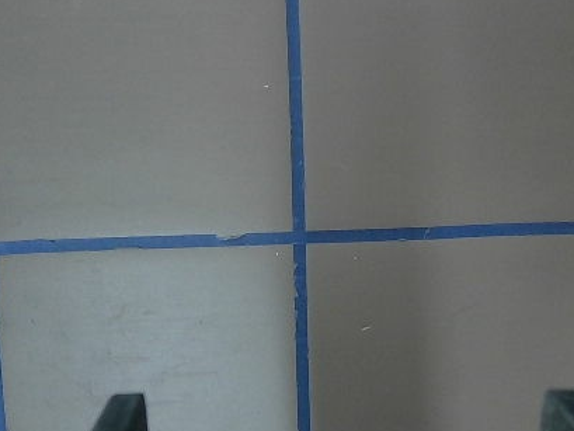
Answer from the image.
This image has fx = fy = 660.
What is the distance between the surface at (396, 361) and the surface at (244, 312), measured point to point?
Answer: Approx. 0.125 m.
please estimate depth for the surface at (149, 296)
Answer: Approx. 0.503 m.
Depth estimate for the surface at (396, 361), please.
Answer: Approx. 0.510 m.
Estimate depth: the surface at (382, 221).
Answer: Approx. 0.503 m.
